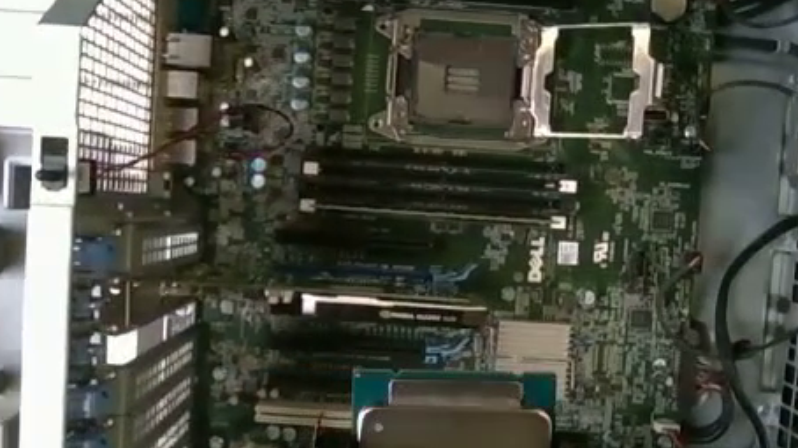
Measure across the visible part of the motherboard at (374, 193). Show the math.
Actual size ≈ 29.3 cm
Endpoints: (190, 190), (698, 199)
Size in pixels = √((698 − 190)² + (199 − 190)²) = 508 px
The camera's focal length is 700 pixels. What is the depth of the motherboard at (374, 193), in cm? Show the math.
Distance = focal length × actual size / size in pixels = 700 × 29.3 / 508 = 40.4 cm
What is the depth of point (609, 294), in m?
0.406
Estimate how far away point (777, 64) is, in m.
0.414
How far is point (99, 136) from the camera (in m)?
0.290
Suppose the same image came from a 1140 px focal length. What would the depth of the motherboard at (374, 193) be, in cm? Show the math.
Distance = focal length × actual size / size in pixels = 1140 × 29.3 / 508 = 65.8 cm
